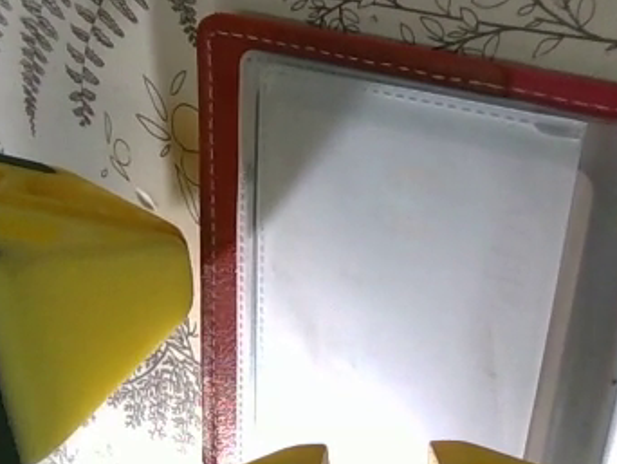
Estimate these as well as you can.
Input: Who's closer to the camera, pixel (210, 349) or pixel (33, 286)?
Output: pixel (33, 286)
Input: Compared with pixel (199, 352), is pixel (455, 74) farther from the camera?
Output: No
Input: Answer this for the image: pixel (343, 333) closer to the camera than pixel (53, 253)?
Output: No
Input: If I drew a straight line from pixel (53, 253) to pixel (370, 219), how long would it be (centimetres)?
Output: 5.1
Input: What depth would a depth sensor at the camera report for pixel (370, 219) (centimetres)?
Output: 12.1
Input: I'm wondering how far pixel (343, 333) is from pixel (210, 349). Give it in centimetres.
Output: 4.1
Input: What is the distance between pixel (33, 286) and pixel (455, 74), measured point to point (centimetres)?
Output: 7.0
